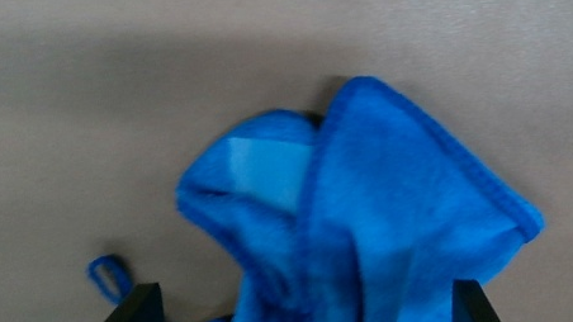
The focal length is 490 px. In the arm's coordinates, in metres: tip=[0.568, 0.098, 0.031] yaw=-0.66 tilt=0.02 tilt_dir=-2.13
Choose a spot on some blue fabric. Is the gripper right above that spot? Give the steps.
Blue fabric: pixel (353, 218)
Where the gripper would land: (309, 273)
Offset right in the picture ≈ 0.015 m
Offset up in the picture ≈ 0.019 m
Picture right, in the arm's axes = (cos(yaw), sin(yaw)) = (cos(-0.66), sin(-0.66)) = (0.790, -0.613)
Picture up, in the arm's axes = (-sin(yaw), cos(yaw)) = (0.613, 0.790)
Move = offset right × picture right + offset up × picture up = 0.015 × (0.790, -0.613) + 0.019 × (0.613, 0.790) = (0.023, 0.006) m
Target = tip + move = (0.568, 0.098) + (0.023, 0.006) = (0.591, 0.104) m
Length of the move = √(0.023² + 0.006²) = 0.024 m
Lined up (within 0.02 m)? 0.024 ≥ 0.02, so no
